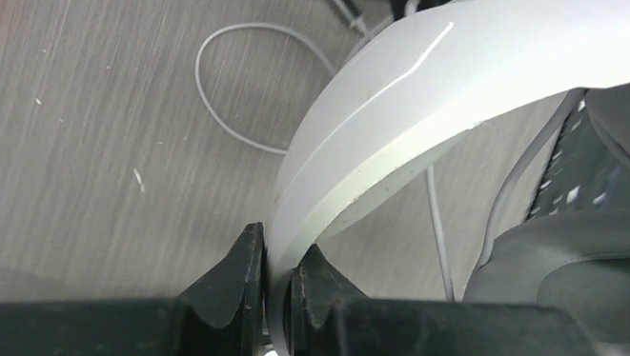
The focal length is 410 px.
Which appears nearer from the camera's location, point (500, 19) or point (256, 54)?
point (500, 19)

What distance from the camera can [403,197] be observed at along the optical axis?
0.417 m

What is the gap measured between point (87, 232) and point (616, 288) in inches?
16.08

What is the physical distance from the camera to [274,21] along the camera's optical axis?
39.7cm

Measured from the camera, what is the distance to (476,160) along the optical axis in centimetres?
42.3

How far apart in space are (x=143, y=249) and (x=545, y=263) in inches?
13.51

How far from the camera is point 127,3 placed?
15.08 inches

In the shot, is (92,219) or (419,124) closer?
(419,124)

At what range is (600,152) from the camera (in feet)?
1.409

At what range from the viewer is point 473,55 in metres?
0.085

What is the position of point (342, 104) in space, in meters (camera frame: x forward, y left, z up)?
(0.103, -0.007, 0.018)

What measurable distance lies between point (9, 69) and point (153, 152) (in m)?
0.162

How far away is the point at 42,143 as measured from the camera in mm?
381

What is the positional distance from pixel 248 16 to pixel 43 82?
0.209 m

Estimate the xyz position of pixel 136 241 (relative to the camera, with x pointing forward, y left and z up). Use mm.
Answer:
(394, 177, -63)

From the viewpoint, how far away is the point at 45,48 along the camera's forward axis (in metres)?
0.377

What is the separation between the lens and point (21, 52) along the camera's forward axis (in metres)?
0.375

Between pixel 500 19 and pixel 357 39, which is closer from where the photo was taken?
pixel 500 19

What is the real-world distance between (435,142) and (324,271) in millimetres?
39

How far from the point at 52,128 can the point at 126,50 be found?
105 millimetres

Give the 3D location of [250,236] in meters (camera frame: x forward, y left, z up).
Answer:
(0.124, 0.020, -0.018)
